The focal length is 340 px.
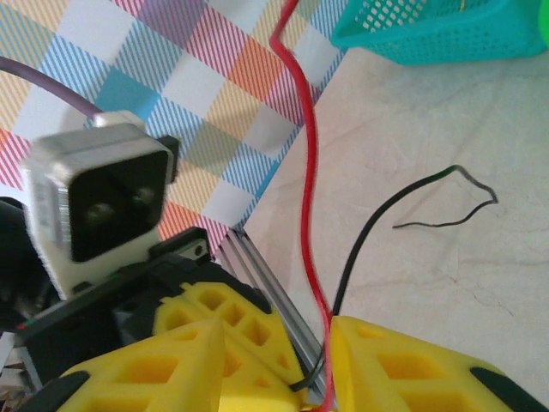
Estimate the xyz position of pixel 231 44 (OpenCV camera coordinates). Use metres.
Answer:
(-0.072, -0.297, 0.611)

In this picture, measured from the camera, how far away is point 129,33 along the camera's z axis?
1.800ft

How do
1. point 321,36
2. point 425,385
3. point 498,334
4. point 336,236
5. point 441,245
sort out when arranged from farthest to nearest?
point 321,36 > point 336,236 > point 441,245 > point 498,334 > point 425,385

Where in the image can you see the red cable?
[309, 172]

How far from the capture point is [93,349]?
0.431ft

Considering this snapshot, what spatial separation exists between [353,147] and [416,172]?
0.430ft

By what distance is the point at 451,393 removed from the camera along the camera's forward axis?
58 millimetres

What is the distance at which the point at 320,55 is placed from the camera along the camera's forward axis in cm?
67.8

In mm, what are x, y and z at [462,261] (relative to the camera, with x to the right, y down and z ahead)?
(172, 48, 300)

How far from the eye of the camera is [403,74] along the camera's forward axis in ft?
1.544

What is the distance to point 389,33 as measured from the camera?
34.7cm

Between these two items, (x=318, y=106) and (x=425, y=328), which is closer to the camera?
(x=425, y=328)

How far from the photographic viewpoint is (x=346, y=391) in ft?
0.248

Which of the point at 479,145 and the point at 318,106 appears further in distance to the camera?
the point at 318,106

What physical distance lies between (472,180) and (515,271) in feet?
0.319

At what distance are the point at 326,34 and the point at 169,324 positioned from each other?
0.683 metres

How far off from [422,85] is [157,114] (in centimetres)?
43.7

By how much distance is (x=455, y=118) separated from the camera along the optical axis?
36.7 centimetres
